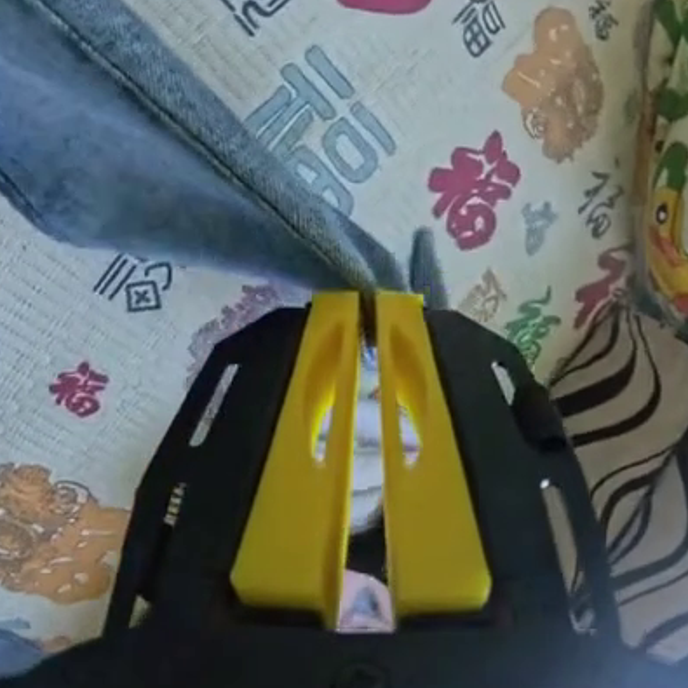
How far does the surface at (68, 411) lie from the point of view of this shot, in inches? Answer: Its depth is about 14.8 in.
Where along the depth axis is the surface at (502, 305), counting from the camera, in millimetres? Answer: It's 600 mm away.
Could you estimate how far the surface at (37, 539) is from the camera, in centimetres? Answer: The depth is 40.2 cm.
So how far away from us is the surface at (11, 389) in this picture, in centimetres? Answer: It's 34.7 cm away.
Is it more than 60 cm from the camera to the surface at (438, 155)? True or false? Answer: False
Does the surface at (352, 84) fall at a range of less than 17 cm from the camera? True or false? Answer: False
